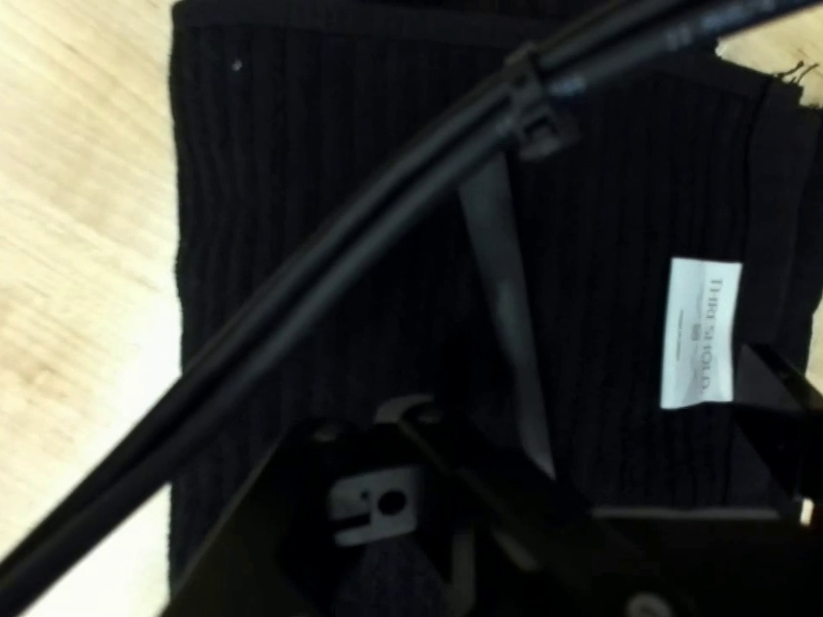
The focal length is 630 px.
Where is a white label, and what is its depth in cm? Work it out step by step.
Location: (703, 290)
Edge pixels: (695, 403), (705, 260)
Span in pixels = sqrt((705 - 695)^2 + (403 - 260)^2) = 143 px
Actual span: about 3.9 cm
Depth = focal length * actual span / span in pixels = 630 * 3.9 / 143 = 17.2 cm
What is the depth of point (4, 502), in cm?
19.3
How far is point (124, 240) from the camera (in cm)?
18.3
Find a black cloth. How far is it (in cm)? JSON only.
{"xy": [706, 170], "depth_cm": 16.8}
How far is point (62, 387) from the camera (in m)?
0.189
